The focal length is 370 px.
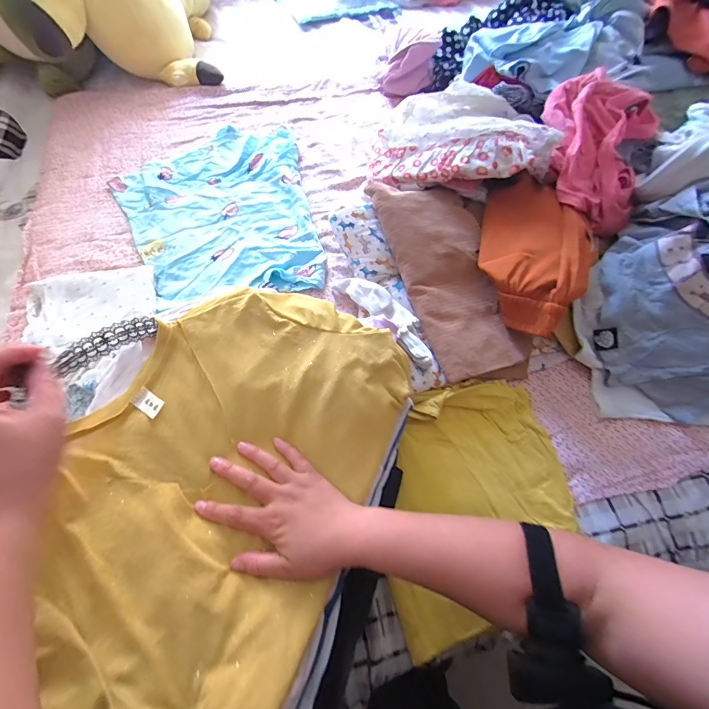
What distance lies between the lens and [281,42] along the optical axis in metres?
1.020

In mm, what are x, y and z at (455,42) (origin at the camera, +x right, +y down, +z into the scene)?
(232, -720, 862)

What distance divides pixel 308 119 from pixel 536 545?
91.4cm

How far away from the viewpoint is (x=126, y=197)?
70.8cm

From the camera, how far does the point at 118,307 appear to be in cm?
56.1

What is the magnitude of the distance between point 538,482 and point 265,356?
386 mm

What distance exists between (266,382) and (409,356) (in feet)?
0.676

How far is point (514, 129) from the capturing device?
21.42 inches

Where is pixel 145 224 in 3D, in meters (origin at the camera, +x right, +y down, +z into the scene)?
(-0.376, -0.234, 0.672)

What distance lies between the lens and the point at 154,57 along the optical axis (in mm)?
861

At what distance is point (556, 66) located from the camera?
0.665 m

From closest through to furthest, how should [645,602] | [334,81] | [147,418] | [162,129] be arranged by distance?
[645,602] < [147,418] < [162,129] < [334,81]

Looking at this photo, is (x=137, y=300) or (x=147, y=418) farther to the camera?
(x=137, y=300)

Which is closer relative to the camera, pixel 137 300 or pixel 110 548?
pixel 110 548

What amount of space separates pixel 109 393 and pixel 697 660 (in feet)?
1.723

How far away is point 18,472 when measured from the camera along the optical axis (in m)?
0.233

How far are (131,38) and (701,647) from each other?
1.267 m

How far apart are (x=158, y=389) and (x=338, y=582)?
26.8 cm

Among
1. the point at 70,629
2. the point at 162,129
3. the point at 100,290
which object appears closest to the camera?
the point at 70,629

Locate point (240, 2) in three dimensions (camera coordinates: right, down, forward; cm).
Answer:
(-34.2, -105.6, 111.8)

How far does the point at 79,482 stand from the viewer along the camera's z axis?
1.081 ft

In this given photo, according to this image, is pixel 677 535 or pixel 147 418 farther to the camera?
pixel 677 535

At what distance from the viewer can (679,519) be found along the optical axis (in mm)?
482
